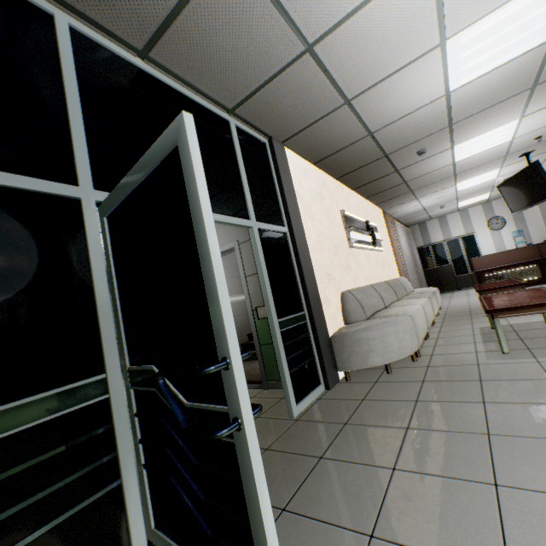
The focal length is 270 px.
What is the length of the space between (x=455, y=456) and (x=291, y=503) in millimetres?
1033

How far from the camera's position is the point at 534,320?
170 inches

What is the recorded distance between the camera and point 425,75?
10.2ft

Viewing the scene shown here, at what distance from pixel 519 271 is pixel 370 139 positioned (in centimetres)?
729

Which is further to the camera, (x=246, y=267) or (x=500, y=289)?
(x=500, y=289)

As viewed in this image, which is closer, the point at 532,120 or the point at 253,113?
the point at 253,113

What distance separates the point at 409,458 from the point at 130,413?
5.70 ft

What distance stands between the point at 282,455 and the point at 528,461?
1493 millimetres

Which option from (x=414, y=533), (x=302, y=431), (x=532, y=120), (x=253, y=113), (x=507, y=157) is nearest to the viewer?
(x=414, y=533)

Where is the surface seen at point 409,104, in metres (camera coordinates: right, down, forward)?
(1.79, -2.21, 3.57)

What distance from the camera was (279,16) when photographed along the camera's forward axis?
2115mm

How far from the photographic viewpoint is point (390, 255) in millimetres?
8023

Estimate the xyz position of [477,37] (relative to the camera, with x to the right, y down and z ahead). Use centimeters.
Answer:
(205, -236, 274)

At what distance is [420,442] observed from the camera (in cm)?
188

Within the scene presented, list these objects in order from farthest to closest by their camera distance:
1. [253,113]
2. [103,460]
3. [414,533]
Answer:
1. [253,113]
2. [103,460]
3. [414,533]

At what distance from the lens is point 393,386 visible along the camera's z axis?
2951 mm

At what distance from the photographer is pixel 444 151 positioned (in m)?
5.28

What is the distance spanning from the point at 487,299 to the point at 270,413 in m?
3.50

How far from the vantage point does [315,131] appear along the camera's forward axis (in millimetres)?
3715

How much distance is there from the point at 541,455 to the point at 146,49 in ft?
12.4

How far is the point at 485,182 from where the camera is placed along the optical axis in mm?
8070

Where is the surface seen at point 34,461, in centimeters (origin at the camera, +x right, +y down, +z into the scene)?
(-105, 83, 120)

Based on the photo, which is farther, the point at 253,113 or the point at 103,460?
the point at 253,113
